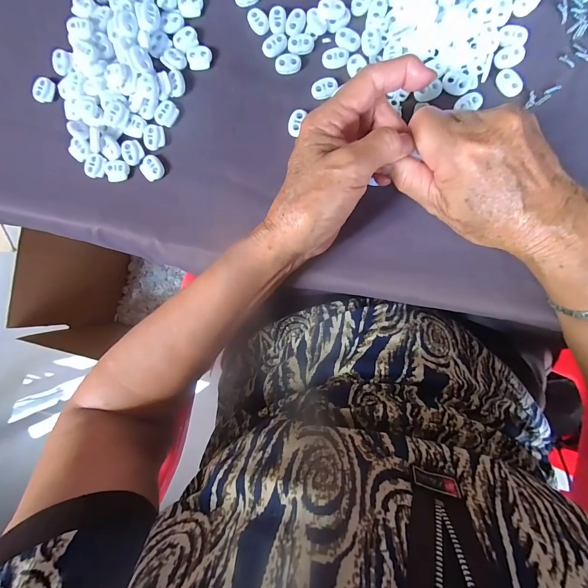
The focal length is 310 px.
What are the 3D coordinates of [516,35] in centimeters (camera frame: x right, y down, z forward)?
(17.8, -20.6, 24.6)

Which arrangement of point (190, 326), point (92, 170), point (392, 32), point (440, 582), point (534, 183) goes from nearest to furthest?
point (440, 582) < point (534, 183) < point (190, 326) < point (392, 32) < point (92, 170)

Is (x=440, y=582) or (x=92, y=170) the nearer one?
(x=440, y=582)

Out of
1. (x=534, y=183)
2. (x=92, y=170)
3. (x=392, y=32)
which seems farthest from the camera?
(x=92, y=170)

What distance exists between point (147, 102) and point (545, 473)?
0.47 m

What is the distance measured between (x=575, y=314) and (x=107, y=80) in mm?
419

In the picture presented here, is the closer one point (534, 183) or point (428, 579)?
point (428, 579)

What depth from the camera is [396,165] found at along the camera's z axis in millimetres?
206

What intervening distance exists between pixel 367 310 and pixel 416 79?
173 millimetres

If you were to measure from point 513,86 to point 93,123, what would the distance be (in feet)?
1.19

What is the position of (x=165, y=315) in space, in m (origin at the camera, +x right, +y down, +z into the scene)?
(-0.097, 0.017, 0.235)

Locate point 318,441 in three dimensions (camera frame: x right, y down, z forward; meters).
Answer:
(0.015, 0.089, 0.186)

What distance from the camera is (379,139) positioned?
0.18 m

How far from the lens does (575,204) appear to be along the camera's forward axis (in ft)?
0.61

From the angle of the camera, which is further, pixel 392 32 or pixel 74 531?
pixel 392 32

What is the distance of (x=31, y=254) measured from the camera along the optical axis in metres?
0.57

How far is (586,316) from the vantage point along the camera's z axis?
8.08 inches

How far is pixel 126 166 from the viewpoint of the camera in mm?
286

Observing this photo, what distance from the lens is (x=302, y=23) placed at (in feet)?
0.87

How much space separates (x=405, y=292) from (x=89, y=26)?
0.36 m

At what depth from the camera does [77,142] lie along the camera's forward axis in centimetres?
28.6

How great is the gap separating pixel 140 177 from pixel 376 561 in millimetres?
324

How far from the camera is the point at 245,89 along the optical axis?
0.899ft
